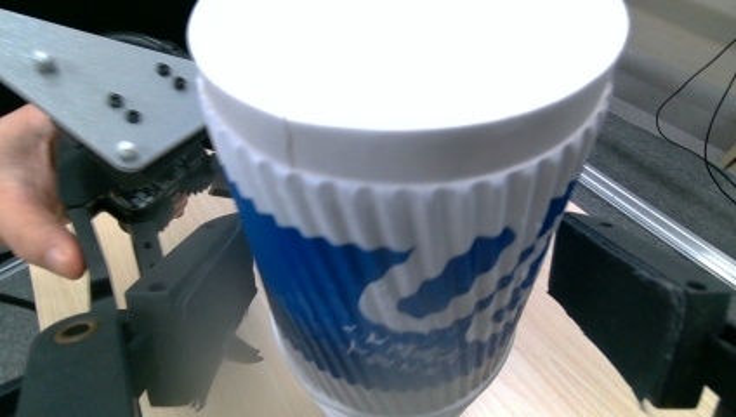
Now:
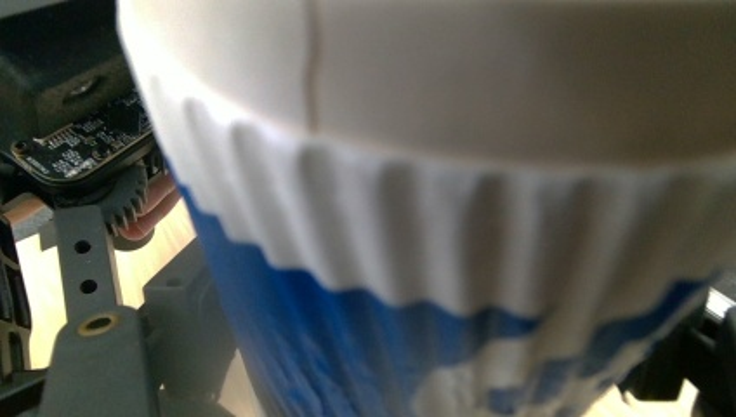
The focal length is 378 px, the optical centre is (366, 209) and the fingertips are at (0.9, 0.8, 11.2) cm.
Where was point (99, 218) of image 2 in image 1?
[155, 228]
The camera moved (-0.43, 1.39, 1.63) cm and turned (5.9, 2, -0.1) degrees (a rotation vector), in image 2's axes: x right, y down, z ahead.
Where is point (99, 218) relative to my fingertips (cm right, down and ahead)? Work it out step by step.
In image 1: (155, 228)
Lens distortion: small
Corrected for the turn = (155, 228) rotated by (-5.9, -2, 0.1) degrees = (135, 268)
Shift in y = 268 − 218 = 50 px
Pixels from centre = 268 − 209 = 59 px
Depth = (focal length × move down − pixels from centre × move ahead) ÷ shift = (378 × 1.39 − 59 × 1.63) ÷ 50 = (525.42 − 96.17) ÷ 50 = 429.25 ÷ 50 = 8.6 cm
Right of the camera = (x − centre x) × depth ÷ focal length = (99 − 366) × 8.6 ÷ 378 = -6.1 cm
Down from the camera = (y − centre y) × depth ÷ focal length = (218 − 209) × 8.6 ÷ 378 = 0.2 cm
From the fingertips = (right, down, depth) − fingertips = (-6.1, 0.2, 8.6) − (0.9, 0.8, 11.2) = (-7.0, -0.6, -2.6) cm
Between the fingers? no
